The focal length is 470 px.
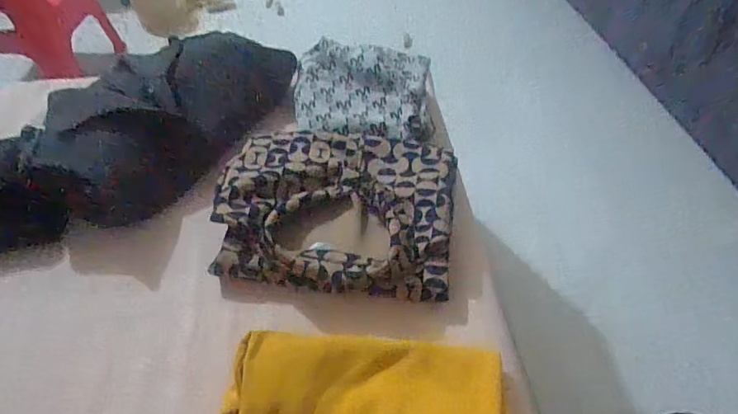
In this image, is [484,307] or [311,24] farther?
[311,24]

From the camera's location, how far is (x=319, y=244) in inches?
26.04

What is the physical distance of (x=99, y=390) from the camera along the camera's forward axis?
57.7 cm

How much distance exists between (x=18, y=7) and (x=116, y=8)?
1.987 ft

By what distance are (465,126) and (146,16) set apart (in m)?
1.453

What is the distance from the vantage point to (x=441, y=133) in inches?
37.31

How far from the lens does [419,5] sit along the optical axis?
1.953 metres

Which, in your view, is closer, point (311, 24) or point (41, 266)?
point (41, 266)

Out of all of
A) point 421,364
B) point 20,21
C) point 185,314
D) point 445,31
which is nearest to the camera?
point 421,364

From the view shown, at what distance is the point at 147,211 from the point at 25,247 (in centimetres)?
17.2

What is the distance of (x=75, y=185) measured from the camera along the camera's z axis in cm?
71.3

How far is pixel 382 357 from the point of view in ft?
1.815

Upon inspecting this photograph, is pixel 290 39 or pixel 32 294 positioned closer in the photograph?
pixel 32 294

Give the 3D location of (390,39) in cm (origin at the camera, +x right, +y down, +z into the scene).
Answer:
(9.2, -70.8, 199.0)

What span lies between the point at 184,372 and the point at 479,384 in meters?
0.360

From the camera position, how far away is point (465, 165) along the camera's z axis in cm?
205.4

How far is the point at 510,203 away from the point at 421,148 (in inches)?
52.14

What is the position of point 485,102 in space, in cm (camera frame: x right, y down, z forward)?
(49.2, -44.0, 198.9)

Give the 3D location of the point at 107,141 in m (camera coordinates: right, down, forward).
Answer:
(-0.408, -0.102, 0.737)

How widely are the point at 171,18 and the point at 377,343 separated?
202.3 centimetres

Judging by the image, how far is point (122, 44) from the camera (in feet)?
6.338

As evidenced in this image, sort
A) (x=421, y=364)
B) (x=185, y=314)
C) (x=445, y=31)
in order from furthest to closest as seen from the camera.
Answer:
(x=445, y=31) → (x=185, y=314) → (x=421, y=364)

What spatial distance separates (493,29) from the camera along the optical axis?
75.99 inches
